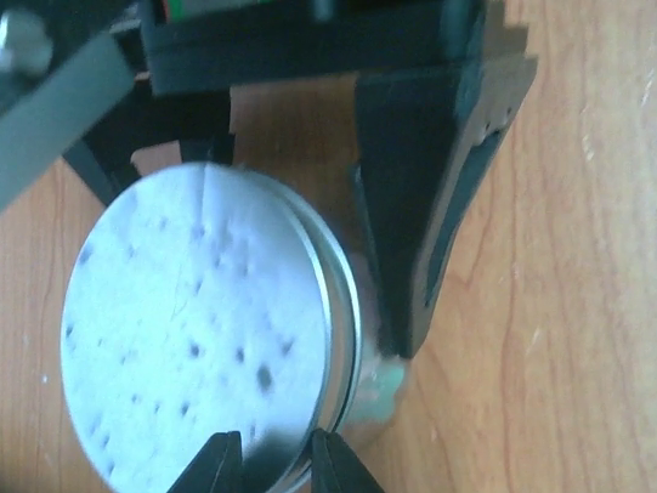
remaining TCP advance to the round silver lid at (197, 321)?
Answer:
22 mm
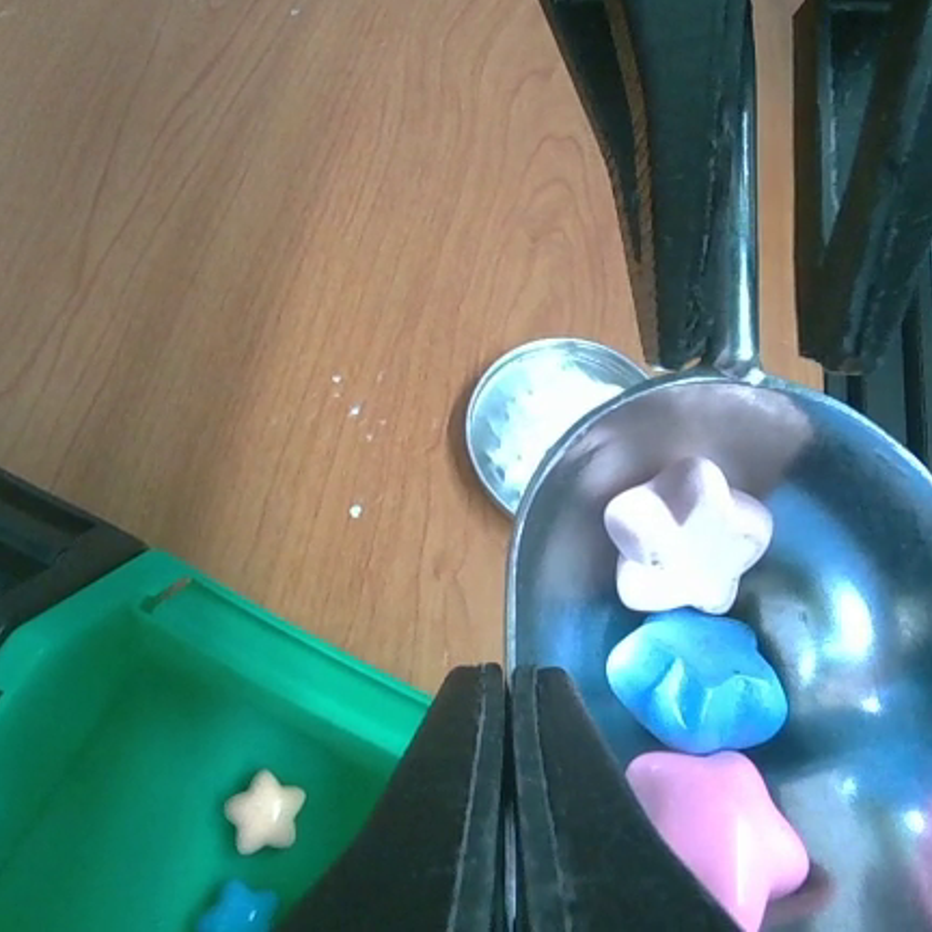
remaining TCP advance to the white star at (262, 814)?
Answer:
108 mm
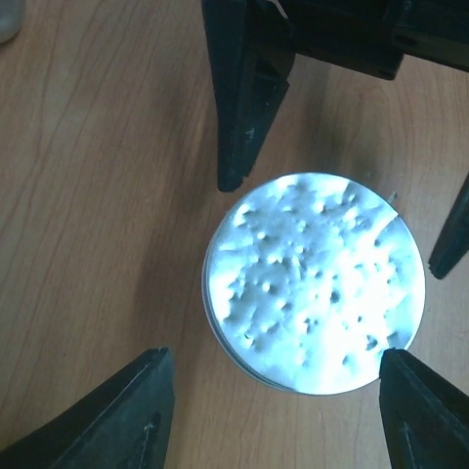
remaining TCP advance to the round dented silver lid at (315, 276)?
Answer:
50 mm
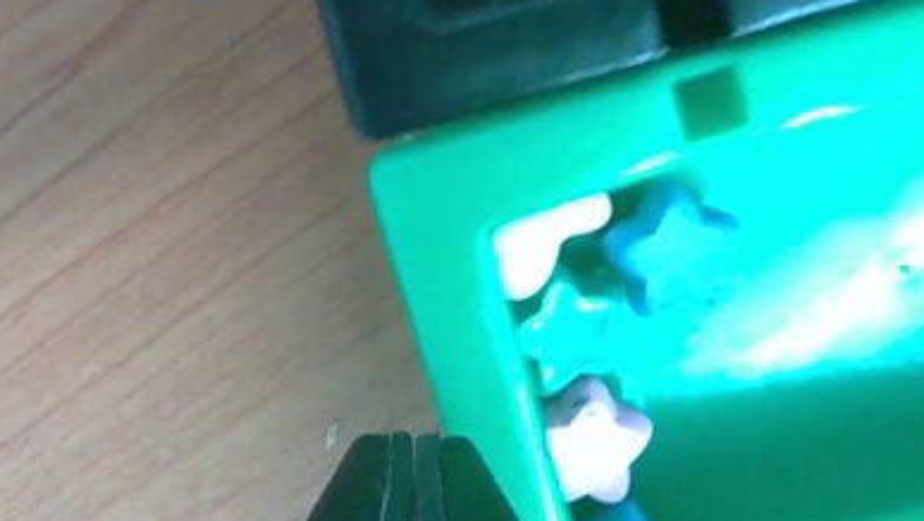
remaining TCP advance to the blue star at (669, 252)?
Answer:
65 mm
